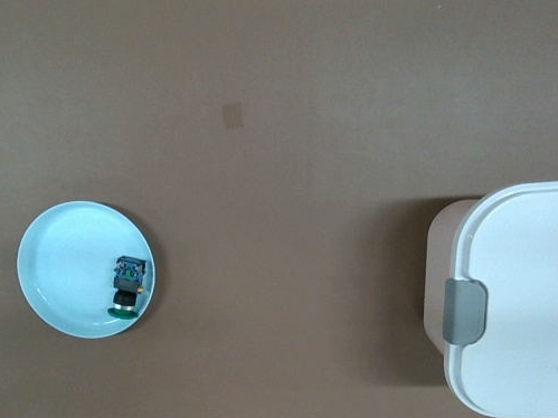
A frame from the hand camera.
width of the light-blue plate: 187 mm
